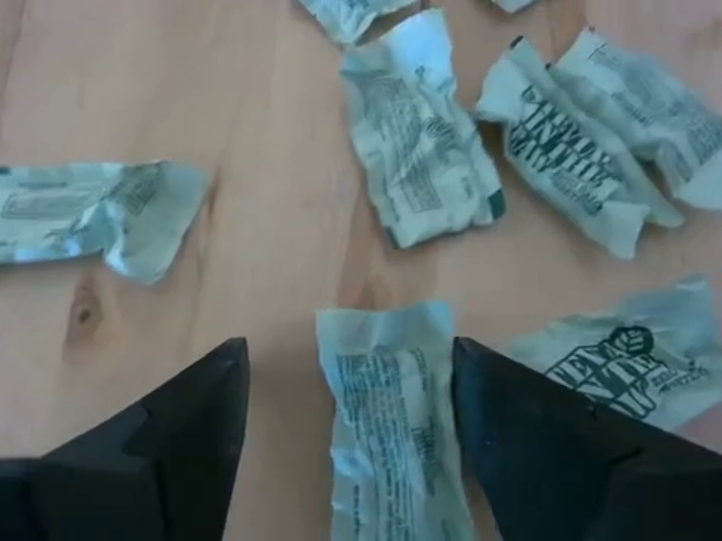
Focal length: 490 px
- Suppose someone exchanges the positions of the green-white paper packet at (430, 170) and the pale green packet at (621, 84); where would the green-white paper packet at (430, 170) sit relative to the pale green packet at (621, 84) in the photo, left or right?
(a) left
(b) right
- b
- Someone sharing the camera's viewpoint is told to glance toward the pale green packet at (621, 84). With 12 o'clock straight ahead, should they glance nearer 9 o'clock or 3 o'clock?
(a) 3 o'clock
(b) 9 o'clock
- a
- Which of the pale green packet at (621, 84) or the green-white paper packet at (430, 170) survives longer if the picture is cropped downward from its top?
(a) the green-white paper packet
(b) the pale green packet
- a
